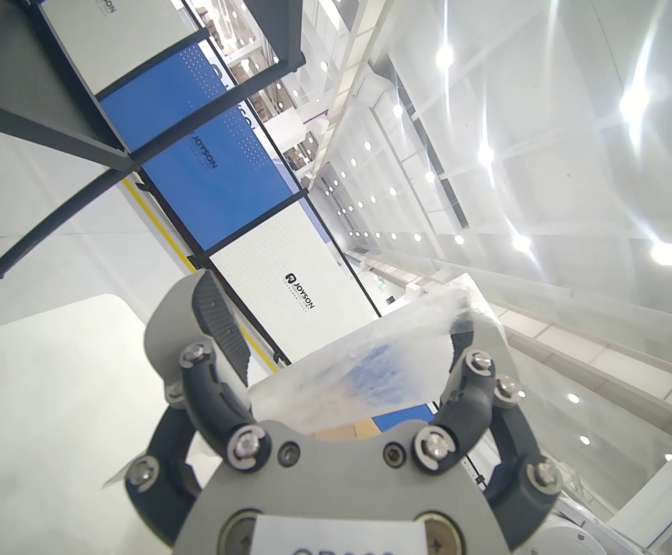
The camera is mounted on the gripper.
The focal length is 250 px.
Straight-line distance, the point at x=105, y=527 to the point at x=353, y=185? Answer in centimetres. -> roughly 1387.7 cm
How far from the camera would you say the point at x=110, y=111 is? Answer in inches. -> roughly 71.6 in
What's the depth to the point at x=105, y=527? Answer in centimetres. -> roughly 21.4 cm
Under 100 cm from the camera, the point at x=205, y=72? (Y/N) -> N
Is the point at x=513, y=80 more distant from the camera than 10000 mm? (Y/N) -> N
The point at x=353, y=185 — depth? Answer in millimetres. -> roughly 13108 mm
